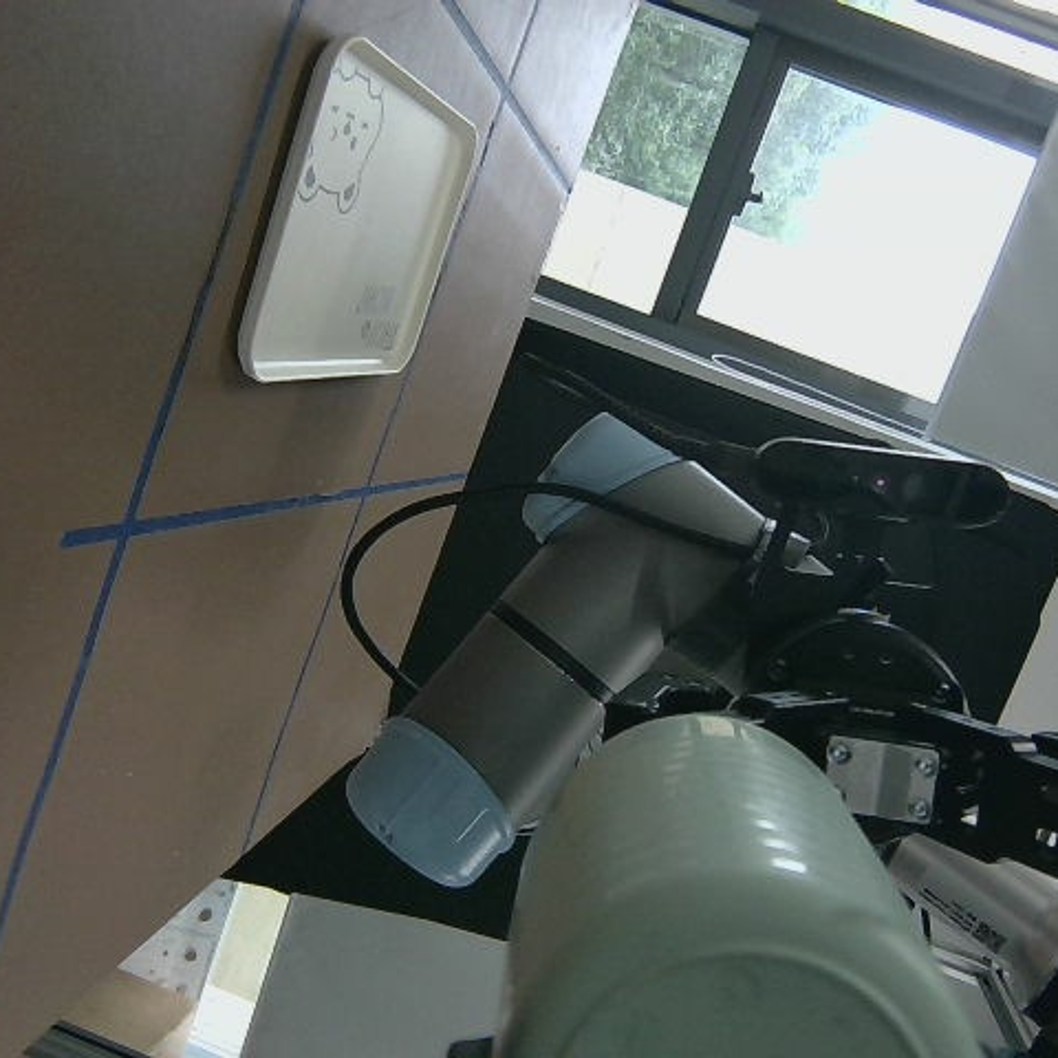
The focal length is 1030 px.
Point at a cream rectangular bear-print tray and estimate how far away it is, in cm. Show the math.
Position in the image: (375, 175)
Edges: (316, 378), (406, 74)
Apparent span = √((406 - 316)² + (378 - 74)²) = 317 px
Real span ≈ 22.3 cm
Distance = focal length × real span / apparent span = 1030 × 22.3 / 317 = 72.5 cm
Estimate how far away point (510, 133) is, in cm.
100.2
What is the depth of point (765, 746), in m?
0.17
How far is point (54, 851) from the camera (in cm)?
64.8
